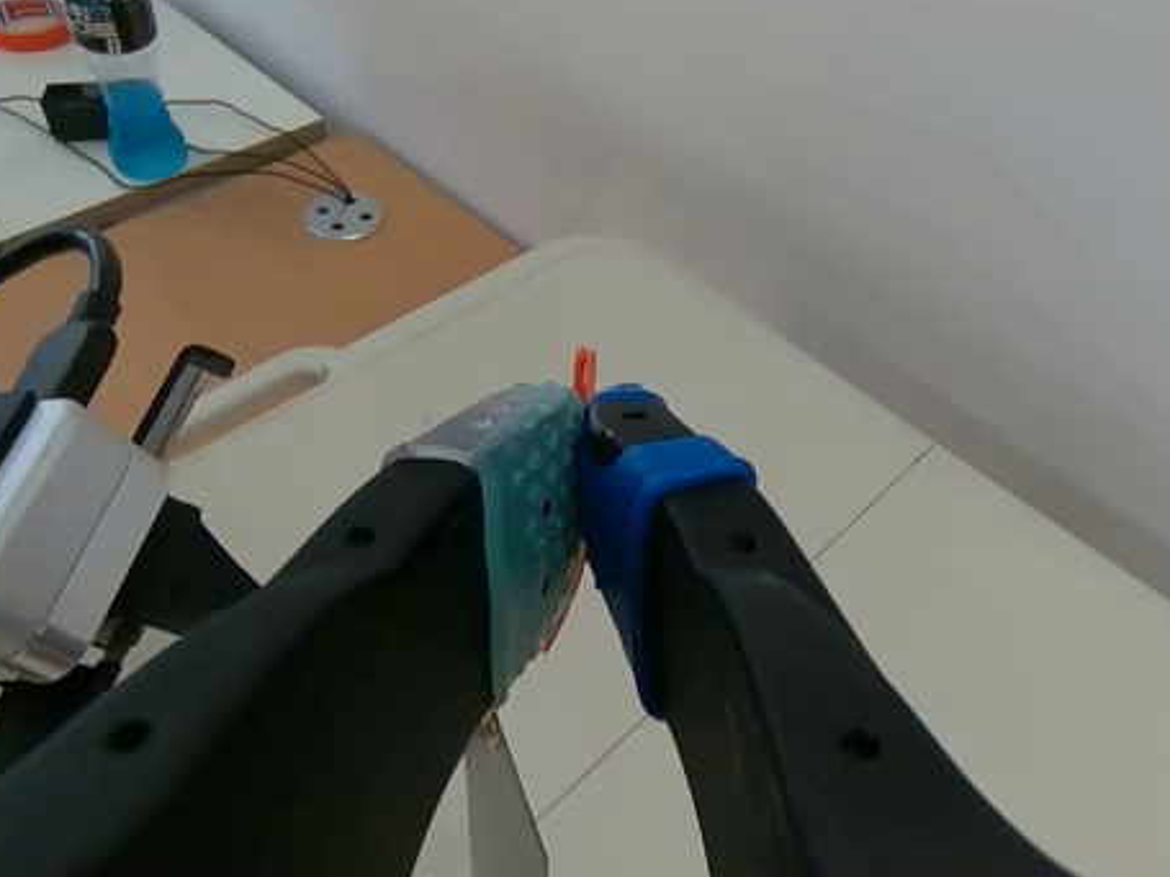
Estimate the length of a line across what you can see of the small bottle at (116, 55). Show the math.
Physical span ≈ 6.3 cm
Endpoints: (88, 64), (155, 45)
Apparent span = √((155 - 88)² + (64 - 45)²) = 70 px
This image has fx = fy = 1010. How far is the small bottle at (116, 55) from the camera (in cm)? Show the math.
Depth = focal length × physical span / apparent span = 1010 × 6.3 / 70 = 90.9 cm
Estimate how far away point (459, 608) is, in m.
0.099
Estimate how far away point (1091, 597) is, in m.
0.512
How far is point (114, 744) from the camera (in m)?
0.064
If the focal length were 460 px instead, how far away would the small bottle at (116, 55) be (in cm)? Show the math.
Depth = focal length × physical span / apparent span = 460 × 6.3 / 70 = 41.4 cm
